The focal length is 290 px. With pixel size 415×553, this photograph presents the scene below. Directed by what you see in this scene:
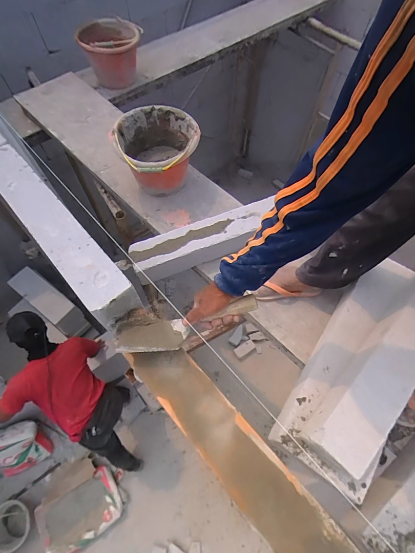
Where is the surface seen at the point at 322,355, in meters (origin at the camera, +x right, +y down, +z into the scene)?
(0.289, 0.199, 0.723)

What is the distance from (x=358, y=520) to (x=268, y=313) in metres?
0.501

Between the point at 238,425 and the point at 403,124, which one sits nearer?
the point at 403,124

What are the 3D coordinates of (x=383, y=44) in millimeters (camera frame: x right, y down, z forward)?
(125, -165, 204)

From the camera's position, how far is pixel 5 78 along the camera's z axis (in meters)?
2.010

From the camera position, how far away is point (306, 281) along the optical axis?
0.832 metres

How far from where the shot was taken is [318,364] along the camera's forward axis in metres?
0.712

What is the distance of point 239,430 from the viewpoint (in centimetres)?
57.0

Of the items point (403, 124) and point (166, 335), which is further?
point (166, 335)

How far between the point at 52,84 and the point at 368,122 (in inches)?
65.12

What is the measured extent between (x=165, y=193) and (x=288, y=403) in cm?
81.4

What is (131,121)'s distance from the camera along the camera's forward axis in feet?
3.319

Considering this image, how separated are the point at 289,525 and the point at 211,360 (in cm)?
237.7

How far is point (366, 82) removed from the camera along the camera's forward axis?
23.6cm

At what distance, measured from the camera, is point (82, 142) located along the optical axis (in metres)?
1.219

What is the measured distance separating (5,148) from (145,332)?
667 mm

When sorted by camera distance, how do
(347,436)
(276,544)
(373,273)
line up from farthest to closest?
(373,273) → (347,436) → (276,544)

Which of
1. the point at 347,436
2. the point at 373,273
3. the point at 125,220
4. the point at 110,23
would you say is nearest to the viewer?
the point at 347,436

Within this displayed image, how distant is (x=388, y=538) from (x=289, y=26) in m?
2.861

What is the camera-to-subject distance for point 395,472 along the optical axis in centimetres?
65.7

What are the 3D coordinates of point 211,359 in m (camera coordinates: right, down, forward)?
(0.043, 0.821, 2.835)

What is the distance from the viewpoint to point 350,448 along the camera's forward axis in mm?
539

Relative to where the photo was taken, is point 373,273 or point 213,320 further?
point 373,273
